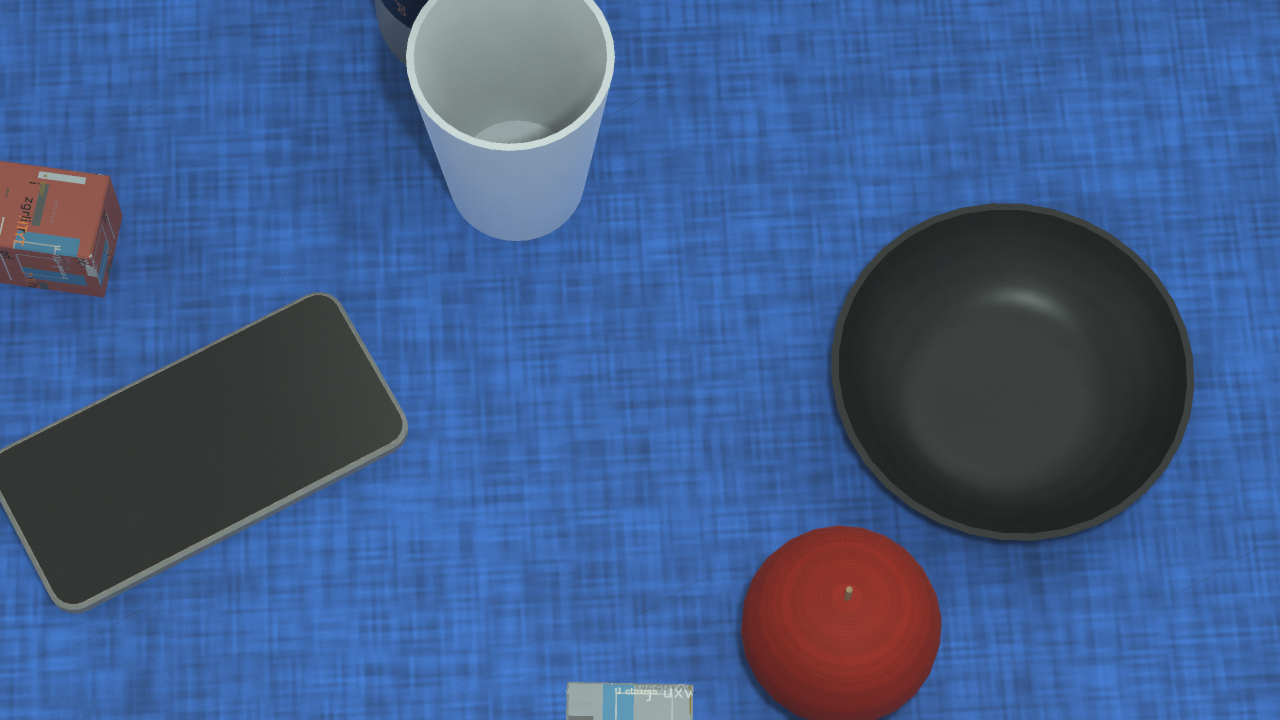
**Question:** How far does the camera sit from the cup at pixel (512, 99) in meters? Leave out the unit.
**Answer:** 1.41

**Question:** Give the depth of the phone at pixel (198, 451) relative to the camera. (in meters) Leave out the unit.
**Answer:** 1.36

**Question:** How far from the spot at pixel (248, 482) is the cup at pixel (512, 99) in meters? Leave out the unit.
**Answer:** 0.20

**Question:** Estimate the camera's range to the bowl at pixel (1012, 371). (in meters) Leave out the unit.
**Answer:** 1.38

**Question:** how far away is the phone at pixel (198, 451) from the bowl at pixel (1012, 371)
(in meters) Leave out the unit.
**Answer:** 0.34

